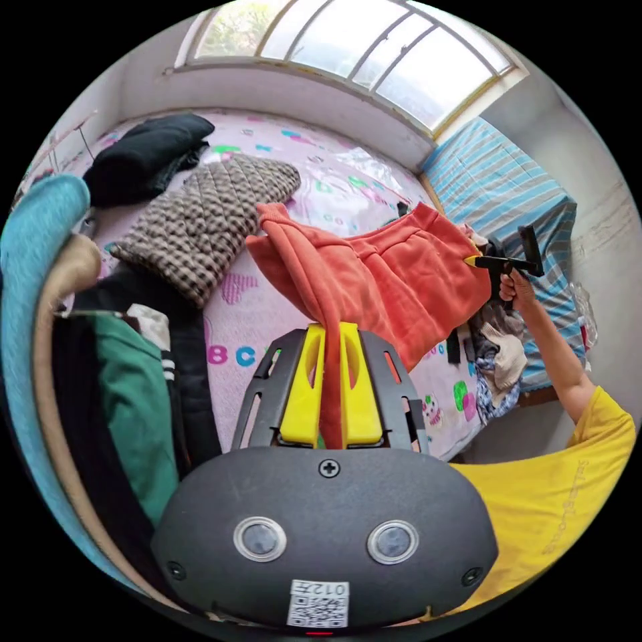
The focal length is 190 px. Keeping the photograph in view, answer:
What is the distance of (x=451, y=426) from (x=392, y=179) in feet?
5.073

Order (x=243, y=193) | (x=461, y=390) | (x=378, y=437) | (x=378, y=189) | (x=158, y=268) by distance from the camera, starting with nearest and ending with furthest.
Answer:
(x=378, y=437), (x=158, y=268), (x=243, y=193), (x=461, y=390), (x=378, y=189)

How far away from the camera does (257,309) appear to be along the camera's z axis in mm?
414

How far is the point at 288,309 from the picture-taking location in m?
0.445

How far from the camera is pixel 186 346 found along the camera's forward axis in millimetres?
308

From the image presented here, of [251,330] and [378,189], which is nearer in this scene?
[251,330]

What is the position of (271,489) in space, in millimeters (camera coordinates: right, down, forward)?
(-15, 46, 40)

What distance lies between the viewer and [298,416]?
68mm

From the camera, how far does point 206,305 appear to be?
0.376 m

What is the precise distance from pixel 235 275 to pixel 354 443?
18.10 inches

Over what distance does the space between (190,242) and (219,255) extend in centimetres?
7.6

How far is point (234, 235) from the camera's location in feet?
1.205

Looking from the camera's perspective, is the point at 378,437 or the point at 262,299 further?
the point at 262,299

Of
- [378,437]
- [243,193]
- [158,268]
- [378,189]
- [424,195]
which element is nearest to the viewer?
[378,437]

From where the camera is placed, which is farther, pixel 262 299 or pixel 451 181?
pixel 451 181

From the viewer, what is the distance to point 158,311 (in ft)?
0.935

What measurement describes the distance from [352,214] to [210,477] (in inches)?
34.08

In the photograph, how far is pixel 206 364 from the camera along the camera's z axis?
331 mm

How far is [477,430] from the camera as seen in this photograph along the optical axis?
25.43 inches

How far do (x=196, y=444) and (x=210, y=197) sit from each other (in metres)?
0.544

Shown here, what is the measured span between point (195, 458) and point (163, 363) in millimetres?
189

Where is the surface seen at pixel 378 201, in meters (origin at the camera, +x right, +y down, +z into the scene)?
(0.301, -0.670, 0.856)

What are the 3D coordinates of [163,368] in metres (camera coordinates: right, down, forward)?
(-0.251, 0.066, 0.229)
